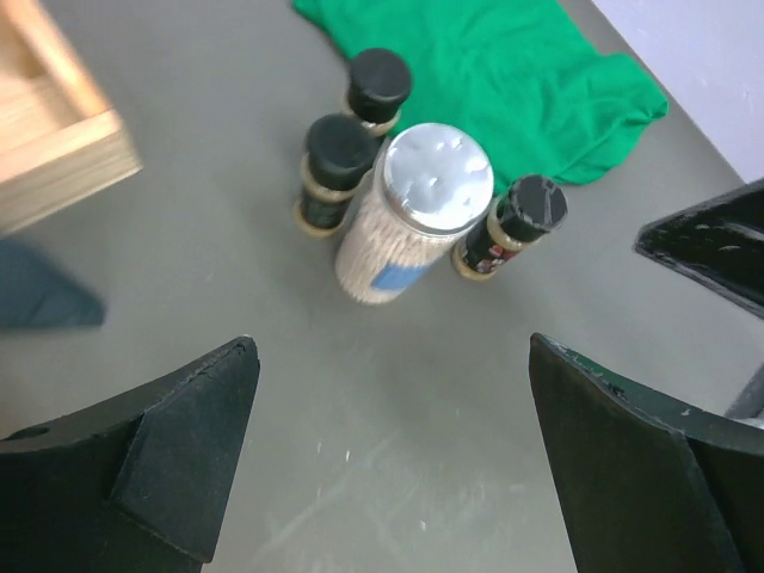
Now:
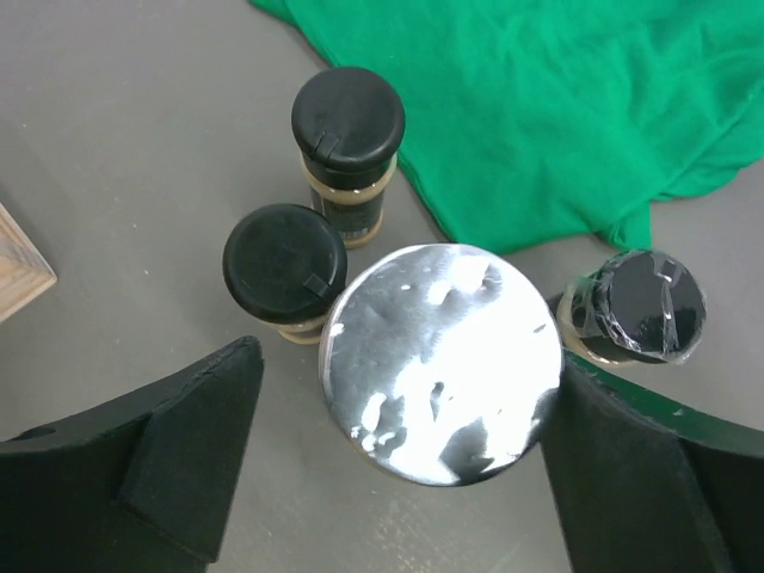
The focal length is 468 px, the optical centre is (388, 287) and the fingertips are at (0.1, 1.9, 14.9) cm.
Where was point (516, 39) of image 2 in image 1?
[473, 65]
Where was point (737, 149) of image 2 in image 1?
[604, 157]
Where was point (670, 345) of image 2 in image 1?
[547, 221]
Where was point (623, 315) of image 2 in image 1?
[524, 203]
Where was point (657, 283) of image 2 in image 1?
[543, 190]
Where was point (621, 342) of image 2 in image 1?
[522, 216]
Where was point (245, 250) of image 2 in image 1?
[324, 130]
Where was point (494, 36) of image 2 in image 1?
[459, 60]
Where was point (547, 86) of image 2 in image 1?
[490, 97]
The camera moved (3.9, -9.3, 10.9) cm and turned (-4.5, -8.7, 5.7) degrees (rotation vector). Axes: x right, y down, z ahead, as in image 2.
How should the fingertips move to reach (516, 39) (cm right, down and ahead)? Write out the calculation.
In image 1: (473, 65)
Lens distortion: small
Without the rotation = (473, 65) rotated by (4.5, 8.7, -5.7) degrees = (528, -3)
Disparity in y = -3 - 39 = -42 px
Pixels from centre = -3 - 287 = -290 px
Depth = (focal length * move down - pixels from centre * move ahead) / disparity = (468 * (-9.3) - (-290) * 10.9) / (-42) = (-4352.4 - (-3161)) / (-42) = -1191.4 / (-42) = 28.4 cm
Right of the camera = (x - centre x) * depth / focal length = (516 - 388) * 28.4 / 468 = 7.8 cm
Down from the camera = (y - centre y) * depth / focal length = (39 - 287) * 28.4 / 468 = -15.0 cm
Offset = (right, down, depth) - fingertips = (7.8, -15.0, 28.4) - (0.1, 1.9, 14.9) = (7.7, -16.9, 13.5) cm
Would the fingertips close on that exact spot? no
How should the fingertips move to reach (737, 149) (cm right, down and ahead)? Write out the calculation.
In image 1: (604, 157)
Lens distortion: small
Without the rotation = (604, 157) rotated by (4.5, 8.7, -5.7) degrees = (687, 76)
Disparity in y = 76 - 149 = -73 px
Pixels from centre = 76 - 287 = -211 px
Depth = (focal length * move down - pixels from centre * move ahead) / disparity = (468 * (-9.3) - (-211) * 10.9) / (-73) = (-4352.4 - (-2299.9)) / (-73) = -2052.5 / (-73) = 28.1 cm
Right of the camera ≈ 21.3 cm
Down from the camera ≈ -8.4 cm
Offset = (right, down, depth) - fingertips = (21.3, -8.4, 28.1) - (0.1, 1.9, 14.9) = (21.2, -10.3, 13.2) cm
Would the fingertips close on that exact spot? no
